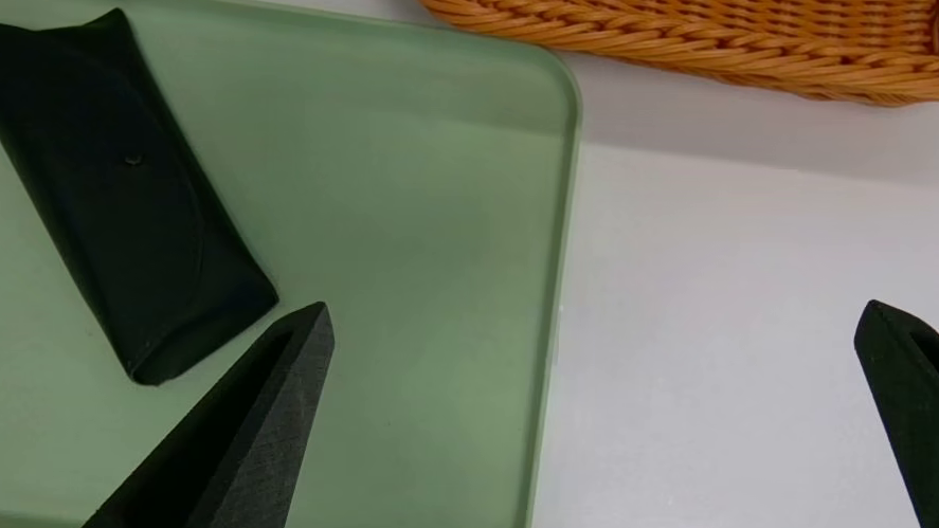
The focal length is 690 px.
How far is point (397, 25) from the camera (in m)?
0.348
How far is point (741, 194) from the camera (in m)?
0.359
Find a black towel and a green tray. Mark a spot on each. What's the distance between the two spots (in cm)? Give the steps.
Black towel: at (113, 192), depth ~ 30.5 cm
Green tray: at (443, 287), depth ~ 34.7 cm
Gap in the image plane ~ 14.8 cm
Depth gap = 34.7 - 30.5 = 4.2 cm
Straight-line distance = sqrt(gap in the image plane**2 + depth gap**2) = sqrt(14.8**2 + 4.2**2) = 15.4 cm
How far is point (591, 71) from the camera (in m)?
0.359
